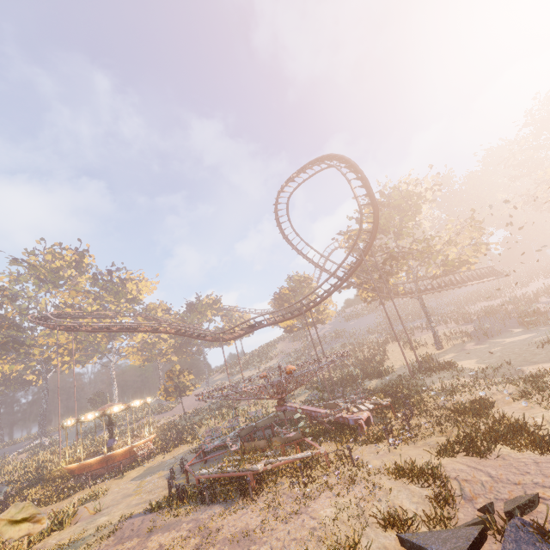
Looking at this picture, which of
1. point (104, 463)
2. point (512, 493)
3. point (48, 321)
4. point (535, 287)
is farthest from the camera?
point (535, 287)

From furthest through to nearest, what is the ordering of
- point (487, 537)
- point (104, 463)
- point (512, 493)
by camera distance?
point (104, 463) > point (512, 493) > point (487, 537)

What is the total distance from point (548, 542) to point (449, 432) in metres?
6.46

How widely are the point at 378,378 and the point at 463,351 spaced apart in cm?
893

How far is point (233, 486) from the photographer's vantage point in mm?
10969

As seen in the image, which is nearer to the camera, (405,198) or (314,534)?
(314,534)

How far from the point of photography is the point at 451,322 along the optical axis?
38750 millimetres

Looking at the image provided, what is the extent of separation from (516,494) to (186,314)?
60178 millimetres

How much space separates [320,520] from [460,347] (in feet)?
92.7

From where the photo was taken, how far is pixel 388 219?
3167 cm

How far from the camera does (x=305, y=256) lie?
114ft

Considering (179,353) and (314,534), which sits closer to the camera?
(314,534)

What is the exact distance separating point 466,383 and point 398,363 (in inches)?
640

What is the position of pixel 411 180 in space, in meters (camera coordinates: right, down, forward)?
(16.52, -11.41, 33.34)

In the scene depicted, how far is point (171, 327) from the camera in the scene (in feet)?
108

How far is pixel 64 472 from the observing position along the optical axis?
84.4ft

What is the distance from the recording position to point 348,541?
670 centimetres

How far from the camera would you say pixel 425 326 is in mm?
40500

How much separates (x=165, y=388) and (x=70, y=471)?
59.2 ft

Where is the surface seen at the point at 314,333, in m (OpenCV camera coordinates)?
(10.51, 15.48, 72.31)

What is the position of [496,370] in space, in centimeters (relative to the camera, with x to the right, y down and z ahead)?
(1402, 607, 1742)

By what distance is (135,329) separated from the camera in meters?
34.3

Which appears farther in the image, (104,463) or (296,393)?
(296,393)
